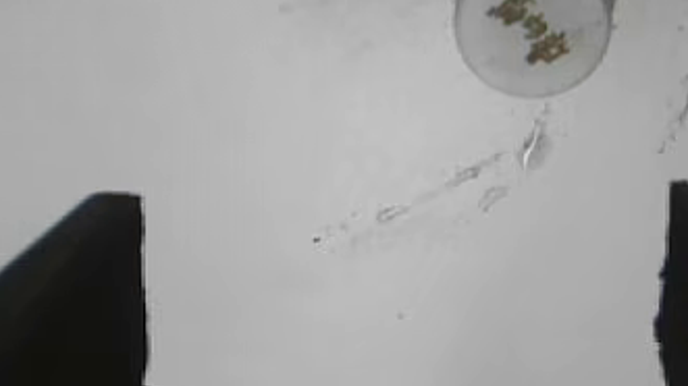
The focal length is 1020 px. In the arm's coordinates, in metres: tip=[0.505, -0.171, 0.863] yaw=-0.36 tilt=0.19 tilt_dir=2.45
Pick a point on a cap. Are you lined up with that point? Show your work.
Cap: pixel (535, 15)
Spot straight below the gripper: (468, 52)
Gap right in the picture ≈ 0.012 m
Gap up in the picture ≈ 0.008 m
Picture right, in the arm's axes = (cos(yaw), sin(yaw)) = (cos(-0.36), sin(-0.36)) = (0.936, -0.352)
Picture up, in the arm's axes = (-sin(yaw), cos(yaw)) = (0.352, 0.936)
Move = gap right · picture right + gap up · picture up = 0.012 · (0.936, -0.352) + 0.008 · (0.352, 0.936) = (0.014, 0.003) m
New position = tip + move = (0.505, -0.171) + (0.014, 0.003) = (0.519, -0.168) m
Length of the move = √(0.014² + 0.003²) = 0.014 m
Lined up (within 0.02 m)? 0.014 < 0.02, so yes
